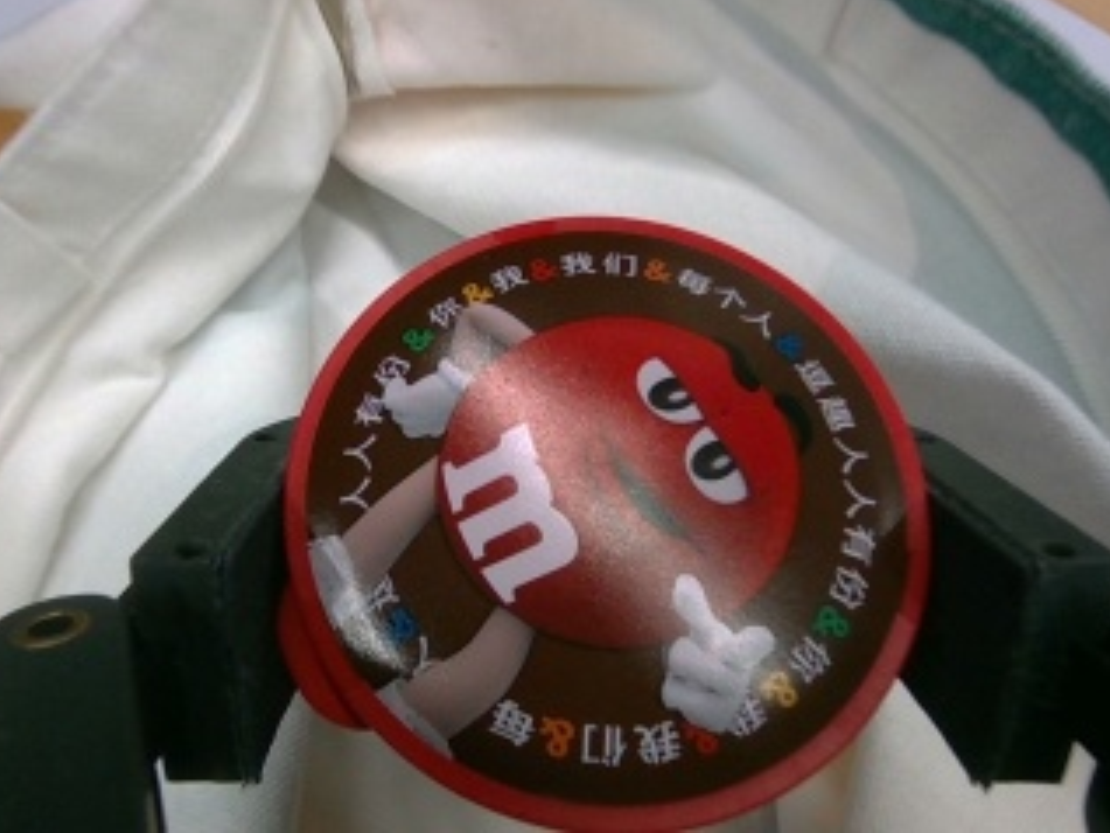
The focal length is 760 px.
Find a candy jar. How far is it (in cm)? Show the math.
Position in the image: (604, 519)
Edge pixels: (285, 523), (922, 523)
Size in the image = 922 − 285 = 637 px
True size ≈ 6.6 cm
Depth = focal length × true size ÷ size in the image = 760 × 6.6 ÷ 637 = 7.9 cm
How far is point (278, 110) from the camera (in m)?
0.178
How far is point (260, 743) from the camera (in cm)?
7.3
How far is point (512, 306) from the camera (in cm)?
8.7
